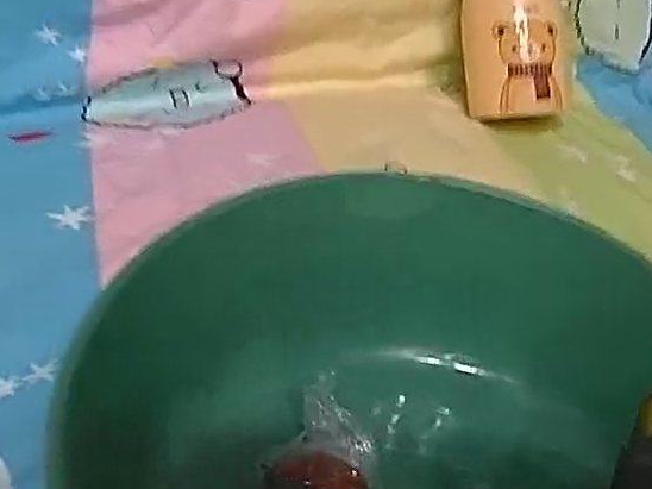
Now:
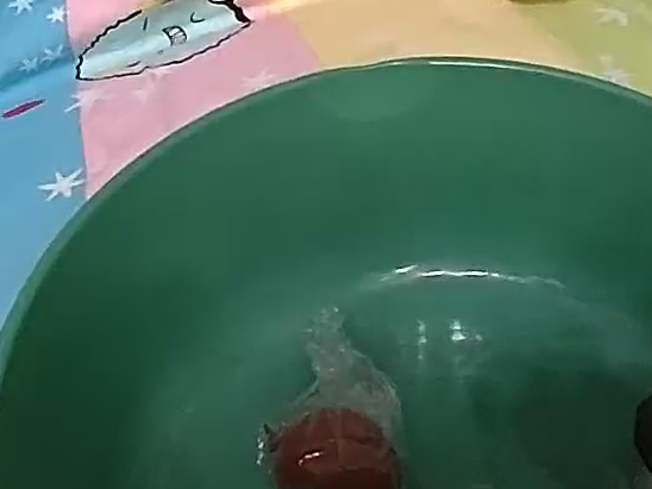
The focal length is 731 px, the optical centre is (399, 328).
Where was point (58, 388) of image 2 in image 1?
[106, 398]
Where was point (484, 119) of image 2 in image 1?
[476, 235]
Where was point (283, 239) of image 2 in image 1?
[292, 307]
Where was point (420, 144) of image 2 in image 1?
[420, 247]
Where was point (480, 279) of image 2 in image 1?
[445, 367]
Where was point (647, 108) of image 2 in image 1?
[611, 247]
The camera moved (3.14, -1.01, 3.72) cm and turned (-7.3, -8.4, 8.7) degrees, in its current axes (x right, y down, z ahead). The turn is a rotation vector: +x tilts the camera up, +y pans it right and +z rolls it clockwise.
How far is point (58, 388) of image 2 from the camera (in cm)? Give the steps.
Same point in image 1: (106, 398)
Lens distortion: too large to triangulate
Depth ≈ 16.0 cm
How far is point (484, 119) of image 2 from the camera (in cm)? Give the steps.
Same point in image 1: (476, 235)
Lens distortion: too large to triangulate
Depth ≈ 20.8 cm
